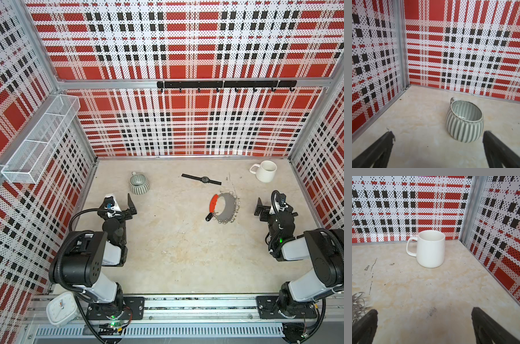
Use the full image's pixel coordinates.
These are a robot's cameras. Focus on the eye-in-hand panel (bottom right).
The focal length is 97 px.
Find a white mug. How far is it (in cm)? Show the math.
Position in the image: (430, 249)
Opposite edges: (424, 267), (426, 230)
Apparent span = √((426 − 424)² + (267 − 230)²) = 37 px
Physical span ≈ 11.1 cm
Distance = focal length × physical span ÷ apparent span = 97 × 11.1 ÷ 37 = 29.1 cm
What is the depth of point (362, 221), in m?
0.429
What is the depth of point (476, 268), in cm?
31.4
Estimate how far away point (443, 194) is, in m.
0.405
